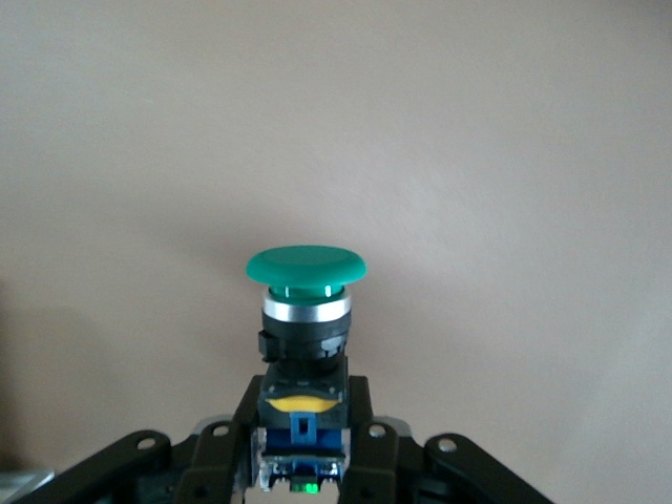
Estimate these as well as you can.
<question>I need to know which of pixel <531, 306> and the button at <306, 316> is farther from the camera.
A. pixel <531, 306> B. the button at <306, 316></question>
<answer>A</answer>
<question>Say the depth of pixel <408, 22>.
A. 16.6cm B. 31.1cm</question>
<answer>B</answer>
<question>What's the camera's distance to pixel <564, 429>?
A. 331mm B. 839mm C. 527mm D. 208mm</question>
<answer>A</answer>
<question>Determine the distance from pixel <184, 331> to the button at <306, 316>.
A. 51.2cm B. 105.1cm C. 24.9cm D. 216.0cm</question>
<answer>C</answer>
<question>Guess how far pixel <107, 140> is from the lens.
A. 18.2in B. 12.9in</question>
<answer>B</answer>
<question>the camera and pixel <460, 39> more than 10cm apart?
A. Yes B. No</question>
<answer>A</answer>
